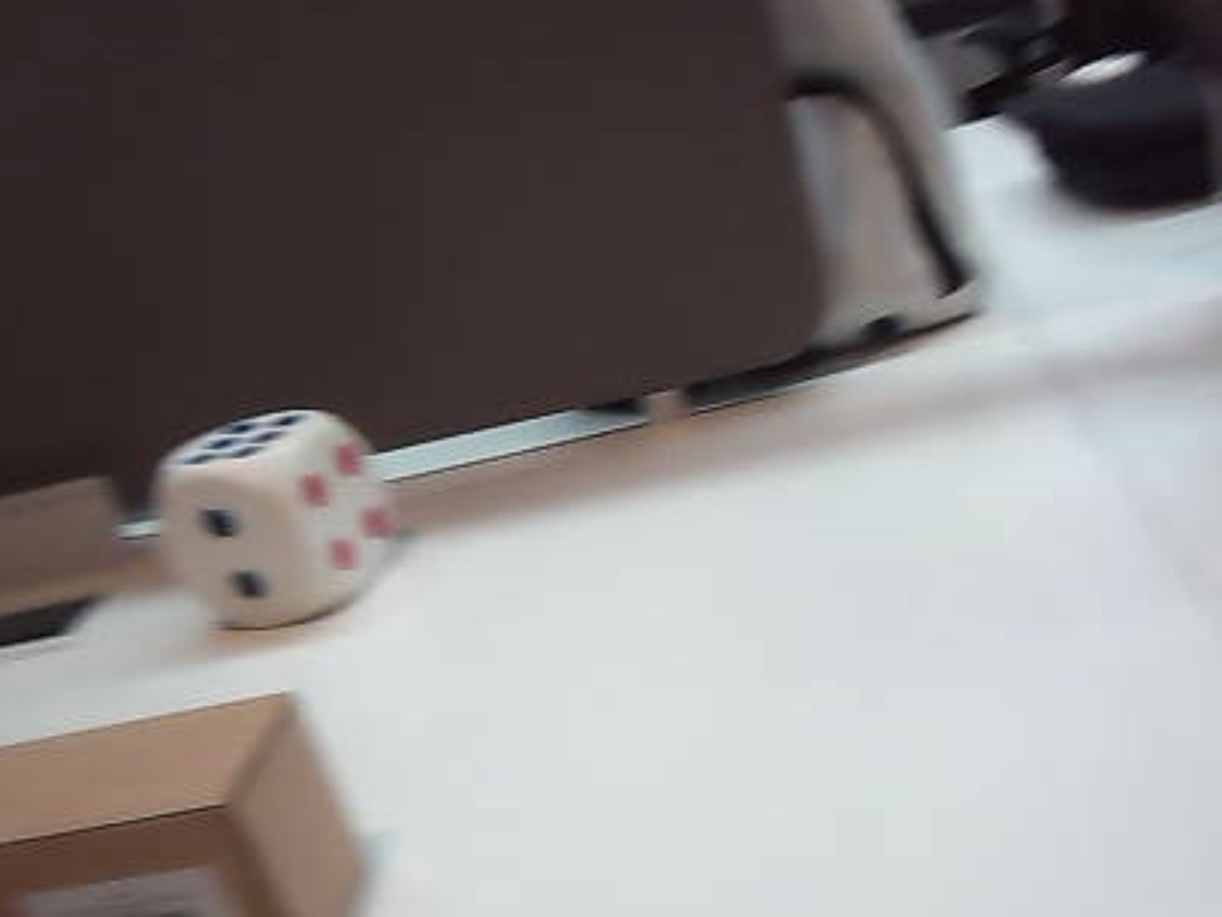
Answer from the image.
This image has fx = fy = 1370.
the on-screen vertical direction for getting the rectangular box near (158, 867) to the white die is up
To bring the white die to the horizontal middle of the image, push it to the right.
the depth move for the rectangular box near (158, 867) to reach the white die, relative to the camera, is farther
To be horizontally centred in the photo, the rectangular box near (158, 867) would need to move right.
